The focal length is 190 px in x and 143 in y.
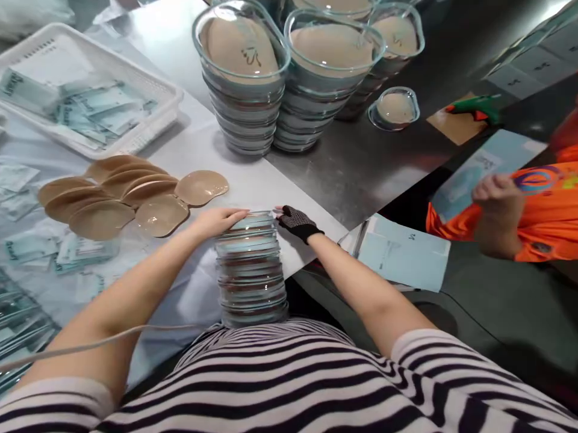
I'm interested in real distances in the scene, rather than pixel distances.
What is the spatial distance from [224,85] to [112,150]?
13.07 inches

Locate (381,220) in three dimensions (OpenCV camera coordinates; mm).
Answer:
(279, 17, 621)

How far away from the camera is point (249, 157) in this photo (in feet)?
1.910

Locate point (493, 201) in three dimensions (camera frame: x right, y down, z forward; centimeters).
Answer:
(45.3, -4.4, 47.9)

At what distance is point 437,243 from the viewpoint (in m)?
0.657

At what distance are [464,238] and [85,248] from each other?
1.282 m

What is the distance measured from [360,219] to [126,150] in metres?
0.711

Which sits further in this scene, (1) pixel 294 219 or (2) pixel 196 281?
(2) pixel 196 281

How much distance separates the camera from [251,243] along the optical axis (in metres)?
0.462

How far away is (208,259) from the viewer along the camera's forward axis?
51.7 cm

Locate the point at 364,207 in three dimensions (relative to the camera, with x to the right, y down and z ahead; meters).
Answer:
(0.233, -0.038, 0.631)

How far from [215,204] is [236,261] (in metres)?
0.225

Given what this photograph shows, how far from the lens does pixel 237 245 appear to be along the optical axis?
453 millimetres

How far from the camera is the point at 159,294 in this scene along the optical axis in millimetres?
281

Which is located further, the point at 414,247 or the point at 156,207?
the point at 414,247

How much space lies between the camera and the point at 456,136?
28.21 inches

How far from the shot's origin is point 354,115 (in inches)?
25.34

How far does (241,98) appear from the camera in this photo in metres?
0.332

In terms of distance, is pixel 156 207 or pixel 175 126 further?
pixel 175 126

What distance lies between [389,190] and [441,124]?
372mm

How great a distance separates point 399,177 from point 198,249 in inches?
29.31
